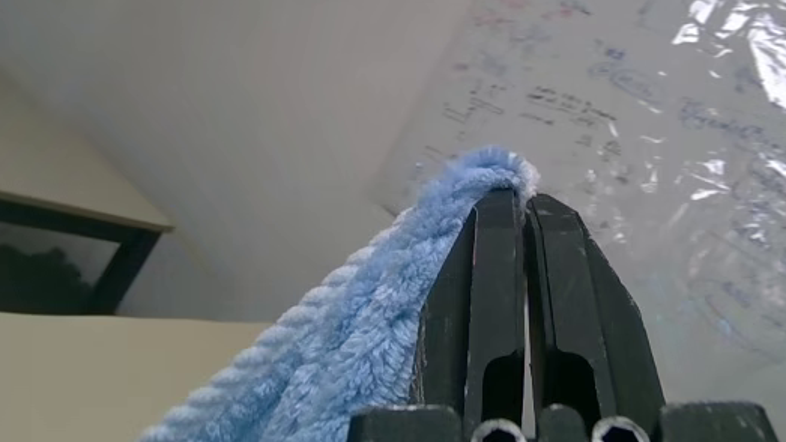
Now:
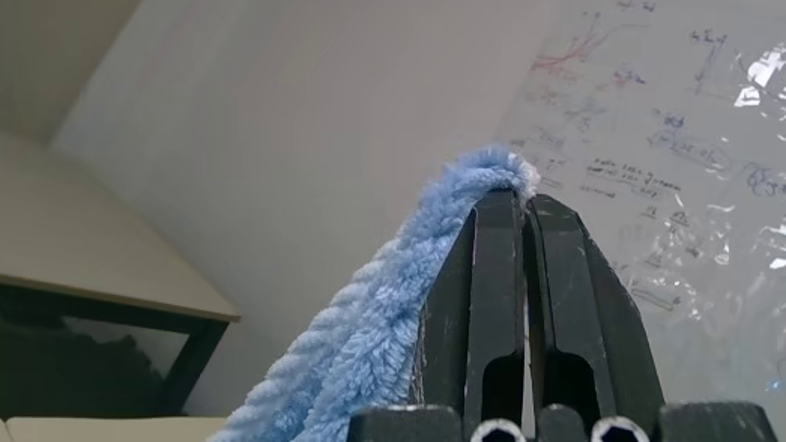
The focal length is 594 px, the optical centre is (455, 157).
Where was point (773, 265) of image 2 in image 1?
[695, 195]
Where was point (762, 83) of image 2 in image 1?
[702, 20]
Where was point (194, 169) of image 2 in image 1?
[125, 79]
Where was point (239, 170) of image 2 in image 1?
[174, 83]
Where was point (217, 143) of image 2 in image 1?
[149, 53]
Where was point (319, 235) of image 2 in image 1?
[257, 152]
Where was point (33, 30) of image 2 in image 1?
out of view
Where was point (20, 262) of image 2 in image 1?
out of view
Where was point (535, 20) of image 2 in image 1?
out of view
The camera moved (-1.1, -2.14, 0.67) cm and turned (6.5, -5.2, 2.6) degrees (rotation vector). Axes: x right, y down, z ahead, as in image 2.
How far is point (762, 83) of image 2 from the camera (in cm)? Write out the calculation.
Match in image 1: (702, 20)
Lens distortion: small
With the camera's turn undone = (702, 20) rotated by (-6.5, 5.2, -2.6) degrees = (757, 73)
Disparity in y = 73 - 83 = -10 px
Pixels from centre = 73 - 157 = -84 px
Depth = (focal length * move down - pixels from centre * move ahead) / disparity = (594 * (-2.14) - (-84) * 0.67) / (-10) = (-1271.16 - (-56.28)) / (-10) = -1214.88 / (-10) = 121.5 cm
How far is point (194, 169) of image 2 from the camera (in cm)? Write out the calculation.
Match in image 1: (125, 79)
Lens distortion: small
With the camera's turn undone = (125, 79) rotated by (-6.5, 5.2, -2.6) degrees = (193, 162)
Disparity in y = 162 - 169 = -7 px, too small to triangulate
Depth: about 179.0 cm
